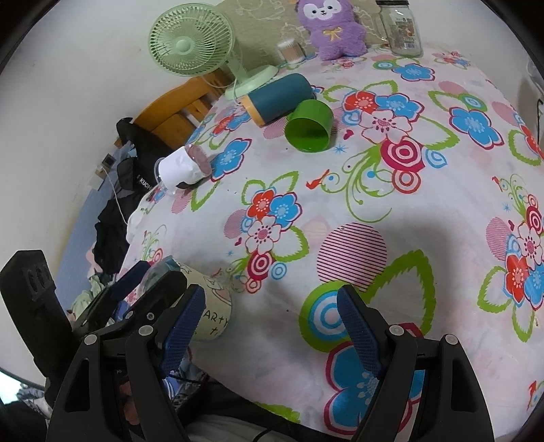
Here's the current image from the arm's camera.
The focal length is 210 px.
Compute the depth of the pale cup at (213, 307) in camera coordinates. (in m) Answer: 0.165
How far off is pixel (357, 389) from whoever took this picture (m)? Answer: 0.107
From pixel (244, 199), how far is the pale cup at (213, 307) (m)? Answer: 0.137
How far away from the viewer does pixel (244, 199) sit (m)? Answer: 0.253
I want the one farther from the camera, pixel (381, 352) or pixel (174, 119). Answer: pixel (174, 119)
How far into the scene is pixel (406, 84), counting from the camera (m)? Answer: 0.211
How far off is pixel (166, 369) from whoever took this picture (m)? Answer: 0.061
